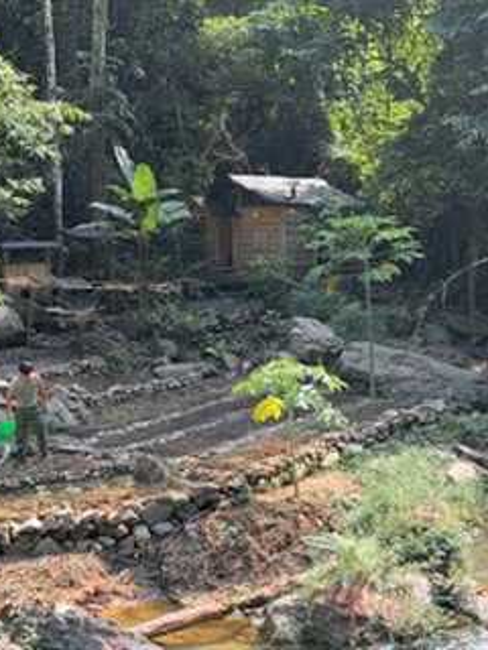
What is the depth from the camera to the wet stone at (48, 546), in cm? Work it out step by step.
Edges: (33, 549), (60, 547)
Physical size across the view ≈ 28.2 cm
Size in pixels = √((60 − 33)² + (549 − 547)²) = 27 px
Focal length ≈ 960 px
Depth = focal length × physical size / size in pixels = 960 × 28.2 / 27 = 1002.7 cm
